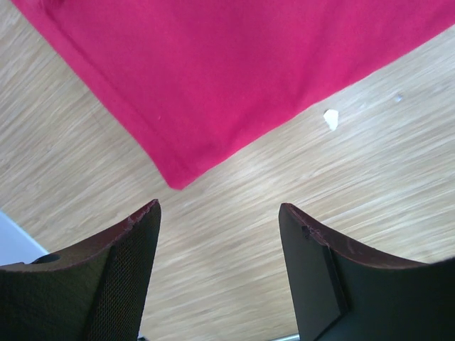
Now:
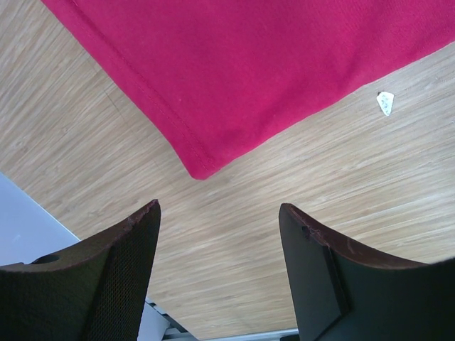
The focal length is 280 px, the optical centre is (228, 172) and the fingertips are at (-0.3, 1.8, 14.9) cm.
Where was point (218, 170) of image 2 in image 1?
[193, 181]
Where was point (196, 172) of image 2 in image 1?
[174, 182]
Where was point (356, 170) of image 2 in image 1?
[313, 178]
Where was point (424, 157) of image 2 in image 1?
[367, 164]
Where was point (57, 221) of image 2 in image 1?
[32, 240]
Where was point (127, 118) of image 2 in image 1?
[110, 135]
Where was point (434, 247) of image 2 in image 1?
[385, 246]
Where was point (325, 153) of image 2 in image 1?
[286, 163]
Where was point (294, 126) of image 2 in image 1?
[258, 140]
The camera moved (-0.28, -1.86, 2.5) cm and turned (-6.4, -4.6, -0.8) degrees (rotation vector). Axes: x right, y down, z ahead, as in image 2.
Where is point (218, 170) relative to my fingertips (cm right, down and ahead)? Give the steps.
In image 1: (193, 181)
Lens distortion: small
Corrected for the turn = (193, 181) rotated by (6.4, 4.6, 0.8) degrees = (216, 149)
Disparity in y = 149 − 170 = -21 px
Pixels from centre = 149 − 172 = -23 px
Depth = (focal length × move down − pixels from centre × move ahead) / disparity = (280 × (-1.86) − (-23) × 2.5) / (-21) = (-520.8 − (-57.5)) / (-21) = -463.3 / (-21) = 22.1 cm
Right of the camera = (x − centre x) × depth / focal length = (218 − 228) × 22.1 / 280 = -0.8 cm
Down from the camera = (y − centre y) × depth / focal length = (170 − 172) × 22.1 / 280 = -0.2 cm
From the fingertips = (right, down, depth) − fingertips = (-0.8, -0.2, 22.1) − (-0.3, 1.8, 14.9) = (-0.5, -2.0, 7.2) cm
Would closing now pinch that exact spot? no
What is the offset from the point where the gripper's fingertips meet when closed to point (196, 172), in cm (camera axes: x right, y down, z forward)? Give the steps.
In image 1: (174, 182)
Lens distortion: small
Corrected for the turn = (174, 182) rotated by (6.4, 4.6, 0.8) degrees = (197, 150)
Disparity in y = 150 − 172 = -22 px
Pixels from centre = 150 − 172 = -22 px
Depth = (focal length × move down − pixels from centre × move ahead) / disparity = (280 × (-1.86) − (-22) × 2.5) / (-22) = (-520.8 − (-55)) / (-22) = -465.8 / (-22) = 21.2 cm
Right of the camera = (x − centre x) × depth / focal length = (196 − 228) × 21.2 / 280 = -2.4 cm
Down from the camera = (y − centre y) × depth / focal length = (172 − 172) × 21.2 / 280 = 0.0 cm
From the fingertips = (right, down, depth) − fingertips = (-2.4, 0.0, 21.2) − (-0.3, 1.8, 14.9) = (-2.1, -1.8, 6.3) cm
Would closing now pinch that exact spot? no
